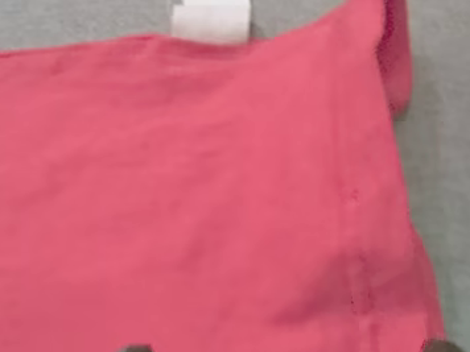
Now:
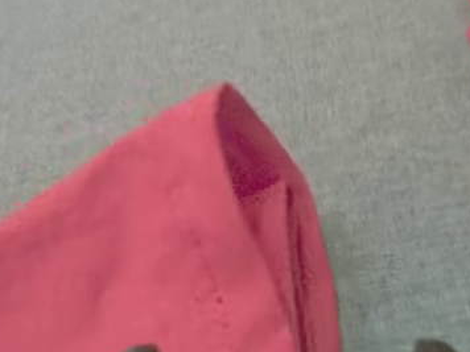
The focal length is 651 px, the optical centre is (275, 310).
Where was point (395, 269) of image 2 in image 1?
[427, 162]
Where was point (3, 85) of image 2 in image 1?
[88, 0]
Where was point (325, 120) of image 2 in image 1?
hidden
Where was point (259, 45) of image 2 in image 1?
out of view
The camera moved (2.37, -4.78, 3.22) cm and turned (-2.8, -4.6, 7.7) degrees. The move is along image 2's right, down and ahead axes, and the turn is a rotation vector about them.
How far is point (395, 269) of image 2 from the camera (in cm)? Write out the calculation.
Same point in image 1: (427, 162)
Lens distortion: small
Without the rotation = (427, 162) rotated by (2.8, 4.6, -7.7) degrees = (461, 101)
Shift in y = 101 - 269 = -168 px
Pixels from centre = 101 - 310 = -209 px
Depth = (focal length * move down - pixels from centre * move ahead) / shift = (651 * (-4.78) - (-209) * 3.22) / (-168) = (-3111.78 - (-672.98)) / (-168) = -2438.8 / (-168) = 14.5 cm
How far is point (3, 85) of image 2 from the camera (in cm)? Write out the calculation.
Same point in image 1: (88, 0)
Lens distortion: small
Without the rotation = (88, 0) rotated by (2.8, 4.6, -7.7) degrees = (98, -8)
Shift in x = 98 - 3 = 95 px
Pixels from centre = 98 - 275 = -177 px
Depth = (focal length * move right - pixels from centre * move ahead) / shift = (651 * 2.37 - (-177) * 3.22) / 95 = (1542.87 - (-569.94)) / 95 = 2112.81 / 95 = 22.2 cm
